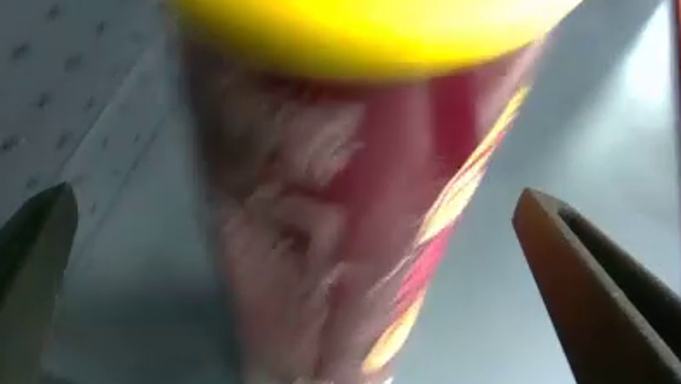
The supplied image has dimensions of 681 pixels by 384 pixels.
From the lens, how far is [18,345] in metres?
0.09

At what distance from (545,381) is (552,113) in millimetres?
166

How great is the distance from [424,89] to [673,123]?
1.059ft

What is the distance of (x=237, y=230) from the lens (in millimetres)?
122

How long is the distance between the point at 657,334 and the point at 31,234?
4.18 inches

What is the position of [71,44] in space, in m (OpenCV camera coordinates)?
(-0.119, -0.065, 0.242)

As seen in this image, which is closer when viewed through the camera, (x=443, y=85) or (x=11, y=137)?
(x=443, y=85)

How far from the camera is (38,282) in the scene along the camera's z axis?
9.9 centimetres

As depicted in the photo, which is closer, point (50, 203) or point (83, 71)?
point (50, 203)

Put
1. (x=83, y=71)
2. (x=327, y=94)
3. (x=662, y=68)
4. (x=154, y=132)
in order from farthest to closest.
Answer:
(x=662, y=68)
(x=154, y=132)
(x=83, y=71)
(x=327, y=94)

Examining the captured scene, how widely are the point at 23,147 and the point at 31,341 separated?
6.08 inches

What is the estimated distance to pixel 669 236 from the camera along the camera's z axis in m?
0.31

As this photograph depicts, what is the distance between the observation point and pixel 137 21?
293 mm

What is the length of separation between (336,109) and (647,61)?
36.2 centimetres

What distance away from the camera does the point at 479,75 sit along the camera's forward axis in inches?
3.35

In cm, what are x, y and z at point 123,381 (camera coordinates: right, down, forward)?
(-9.7, 8.5, 24.0)

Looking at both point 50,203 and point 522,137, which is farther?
point 522,137

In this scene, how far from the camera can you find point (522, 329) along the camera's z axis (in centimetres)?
27.1

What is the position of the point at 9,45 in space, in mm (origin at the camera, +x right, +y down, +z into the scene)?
(-125, -56, 204)

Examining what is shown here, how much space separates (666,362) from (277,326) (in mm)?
90

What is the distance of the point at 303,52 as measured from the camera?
7.6 cm

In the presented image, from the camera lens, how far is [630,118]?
357 millimetres

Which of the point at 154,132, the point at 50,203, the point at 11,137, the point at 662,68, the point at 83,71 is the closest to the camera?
the point at 50,203
